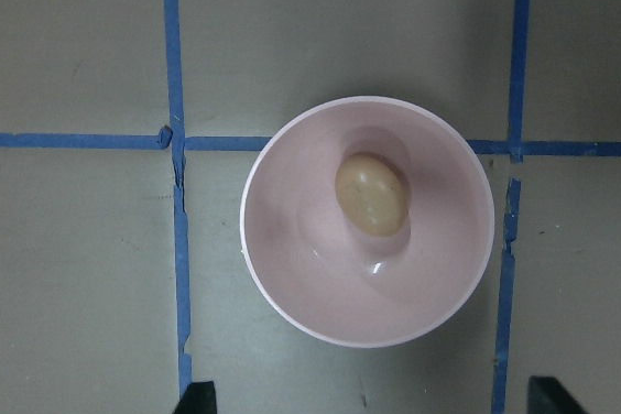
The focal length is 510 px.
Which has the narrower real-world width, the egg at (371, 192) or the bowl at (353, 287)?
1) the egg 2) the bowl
1)
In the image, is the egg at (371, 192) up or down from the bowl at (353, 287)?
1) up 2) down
1)
